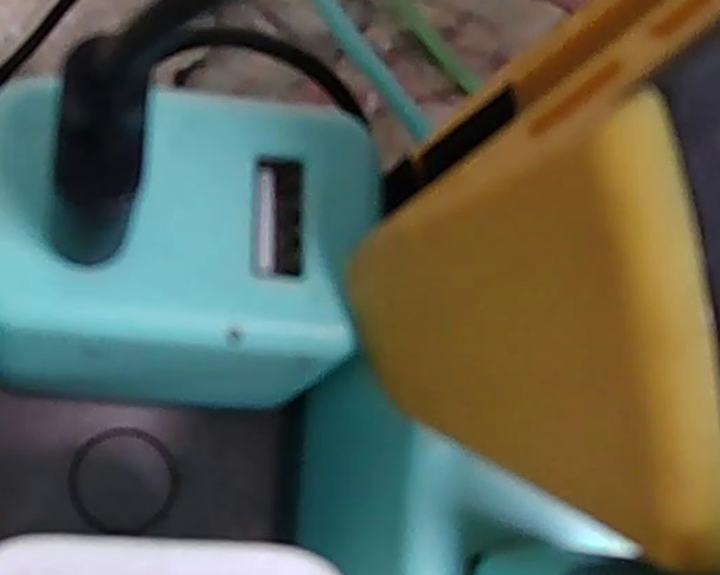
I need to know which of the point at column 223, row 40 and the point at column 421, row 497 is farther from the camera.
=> the point at column 223, row 40
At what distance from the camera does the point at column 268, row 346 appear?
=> approximately 85 millimeters
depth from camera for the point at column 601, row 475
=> approximately 67 millimeters
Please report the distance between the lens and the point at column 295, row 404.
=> approximately 115 millimeters
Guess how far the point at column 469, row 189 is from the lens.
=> approximately 70 millimeters
